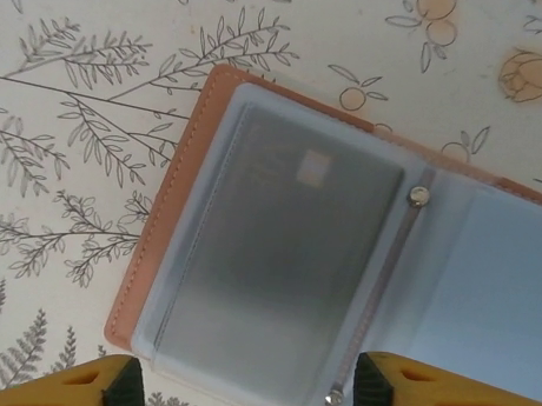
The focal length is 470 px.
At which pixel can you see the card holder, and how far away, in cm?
[165,204], 15.8 cm

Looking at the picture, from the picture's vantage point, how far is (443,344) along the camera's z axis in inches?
6.08

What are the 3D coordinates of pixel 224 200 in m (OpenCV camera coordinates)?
(-0.015, -0.001, 0.152)

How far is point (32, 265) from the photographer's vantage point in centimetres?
16.4

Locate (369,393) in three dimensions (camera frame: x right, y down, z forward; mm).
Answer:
(18, 35, 85)

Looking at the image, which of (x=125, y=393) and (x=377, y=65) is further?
(x=377, y=65)

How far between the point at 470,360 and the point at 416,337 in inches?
0.75

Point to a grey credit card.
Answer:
(282, 244)

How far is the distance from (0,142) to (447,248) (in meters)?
0.16

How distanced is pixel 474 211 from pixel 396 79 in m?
0.05

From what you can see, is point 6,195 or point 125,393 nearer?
point 125,393

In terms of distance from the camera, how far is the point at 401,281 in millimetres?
155

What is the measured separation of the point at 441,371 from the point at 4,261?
152 mm

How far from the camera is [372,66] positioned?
0.526 ft

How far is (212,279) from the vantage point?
151 millimetres

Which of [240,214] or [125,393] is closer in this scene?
[125,393]

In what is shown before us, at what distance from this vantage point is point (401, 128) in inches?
6.31

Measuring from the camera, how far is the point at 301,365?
153 millimetres

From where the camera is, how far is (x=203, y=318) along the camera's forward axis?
0.15 metres
